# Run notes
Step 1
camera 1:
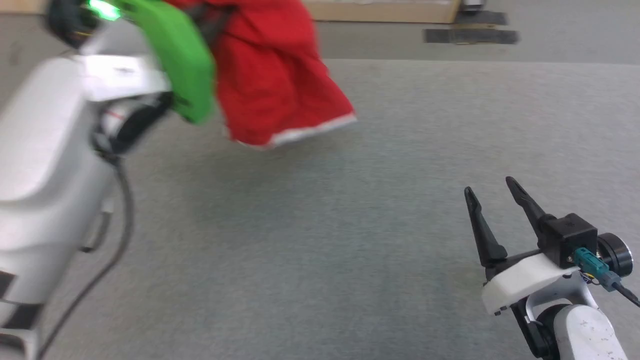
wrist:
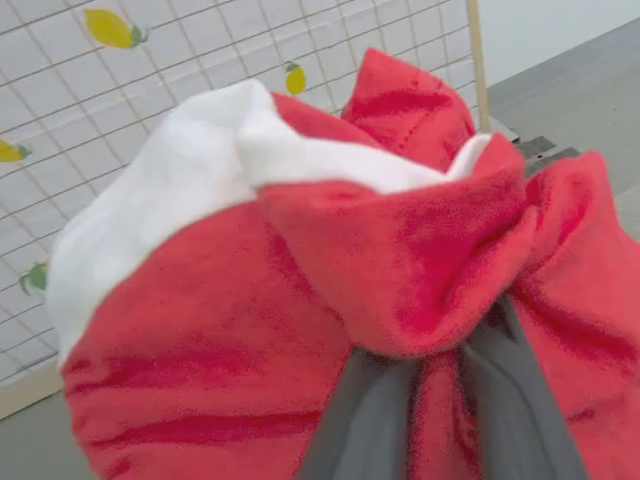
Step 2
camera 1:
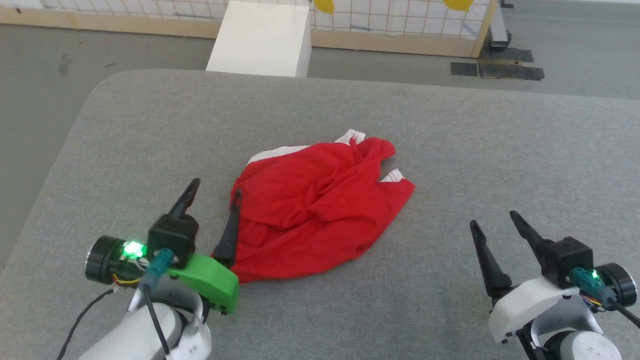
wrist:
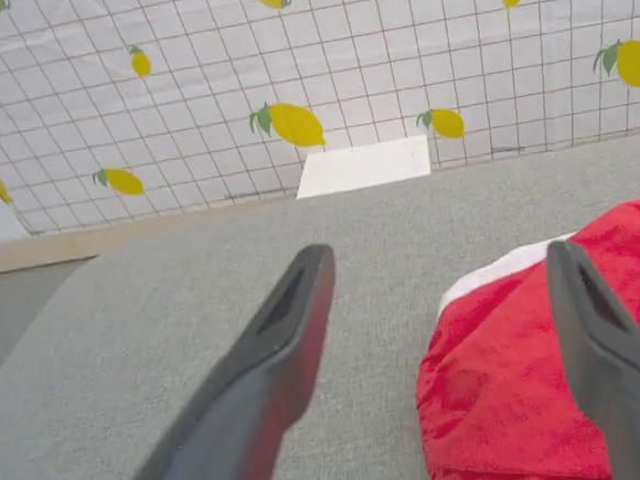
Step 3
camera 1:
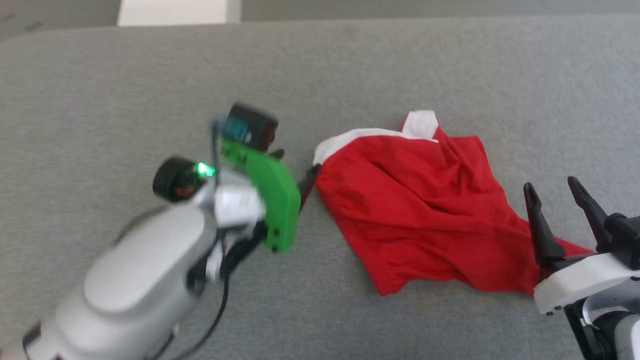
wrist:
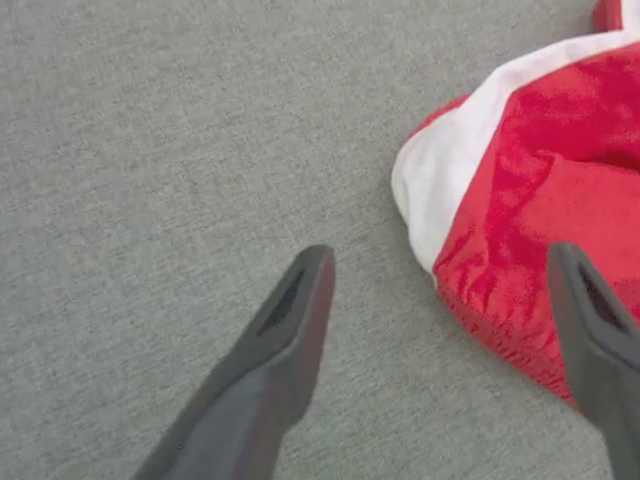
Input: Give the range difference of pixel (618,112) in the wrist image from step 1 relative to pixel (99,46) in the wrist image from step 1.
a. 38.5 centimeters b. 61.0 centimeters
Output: a.
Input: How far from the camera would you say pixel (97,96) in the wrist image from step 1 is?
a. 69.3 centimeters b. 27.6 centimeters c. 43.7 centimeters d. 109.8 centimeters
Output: a.
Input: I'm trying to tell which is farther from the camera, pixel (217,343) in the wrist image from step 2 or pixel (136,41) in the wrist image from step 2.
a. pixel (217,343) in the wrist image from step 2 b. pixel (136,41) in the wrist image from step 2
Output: b.
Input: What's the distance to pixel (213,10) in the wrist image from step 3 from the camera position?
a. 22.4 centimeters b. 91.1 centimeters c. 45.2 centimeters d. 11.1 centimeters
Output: a.
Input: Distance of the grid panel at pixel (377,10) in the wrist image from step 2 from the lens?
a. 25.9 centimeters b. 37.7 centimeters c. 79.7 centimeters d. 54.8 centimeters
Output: c.
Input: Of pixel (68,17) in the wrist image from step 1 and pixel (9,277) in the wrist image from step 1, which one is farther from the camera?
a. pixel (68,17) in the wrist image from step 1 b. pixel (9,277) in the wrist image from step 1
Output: b.
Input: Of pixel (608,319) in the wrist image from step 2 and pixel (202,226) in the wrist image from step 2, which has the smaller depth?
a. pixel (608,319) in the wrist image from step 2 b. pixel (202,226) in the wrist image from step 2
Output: a.
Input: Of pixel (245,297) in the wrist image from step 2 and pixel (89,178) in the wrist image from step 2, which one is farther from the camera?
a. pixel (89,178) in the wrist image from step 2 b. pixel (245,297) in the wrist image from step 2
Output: a.
